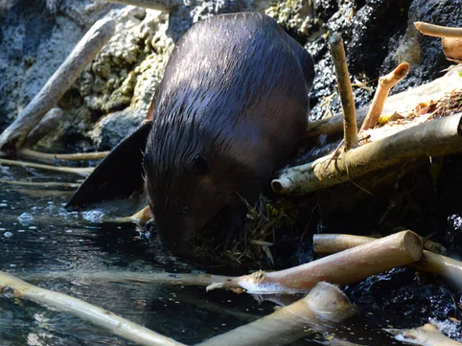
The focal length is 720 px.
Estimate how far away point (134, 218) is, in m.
4.89
